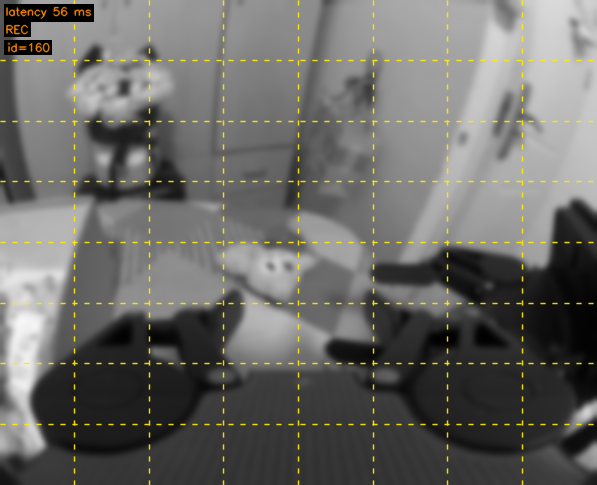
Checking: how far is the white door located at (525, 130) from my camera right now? Looking through the camera, the white door located at (525, 130) is about 21.1 inches away.
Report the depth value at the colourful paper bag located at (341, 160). From where the picture was taken, the colourful paper bag located at (341, 160) is about 27.8 inches away.
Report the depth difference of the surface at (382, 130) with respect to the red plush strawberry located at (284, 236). The depth of the surface at (382, 130) exceeds that of the red plush strawberry located at (284, 236) by 13.0 inches.
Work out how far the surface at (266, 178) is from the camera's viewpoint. The camera is separated from the surface at (266, 178) by 45.4 inches.
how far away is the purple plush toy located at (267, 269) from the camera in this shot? The distance between the camera and the purple plush toy located at (267, 269) comes out to 12.0 inches.
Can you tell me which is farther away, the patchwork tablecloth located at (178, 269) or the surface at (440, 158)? Of the patchwork tablecloth located at (178, 269) and the surface at (440, 158), the one farther from the camera is the surface at (440, 158).
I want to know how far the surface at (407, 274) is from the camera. The distance from the camera to the surface at (407, 274) is 8.2 inches.
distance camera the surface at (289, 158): The distance between the lens and the surface at (289, 158) is 45.2 inches.
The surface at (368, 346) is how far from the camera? The distance between the camera and the surface at (368, 346) comes out to 5.8 inches.
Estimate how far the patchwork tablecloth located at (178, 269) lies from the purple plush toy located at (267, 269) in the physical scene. The purple plush toy located at (267, 269) and the patchwork tablecloth located at (178, 269) are 4.7 inches apart.
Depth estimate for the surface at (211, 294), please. From where the picture was taken, the surface at (211, 294) is about 11.9 inches away.
